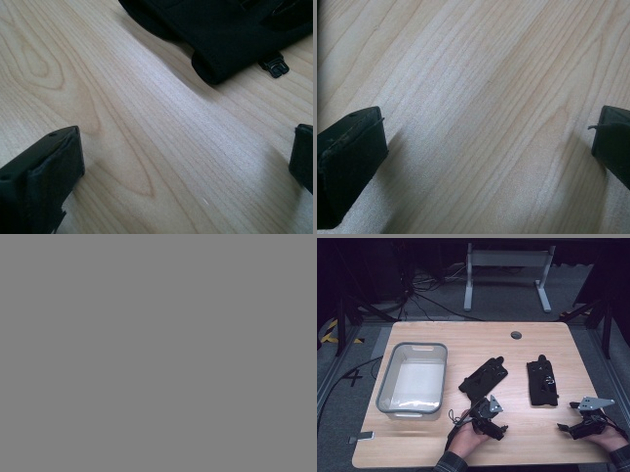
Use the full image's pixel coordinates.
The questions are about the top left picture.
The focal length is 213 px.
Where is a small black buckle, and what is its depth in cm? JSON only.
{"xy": [273, 64], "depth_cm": 12.0}
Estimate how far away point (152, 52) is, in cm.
12.8
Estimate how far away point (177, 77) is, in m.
0.12
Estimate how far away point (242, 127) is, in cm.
10.6
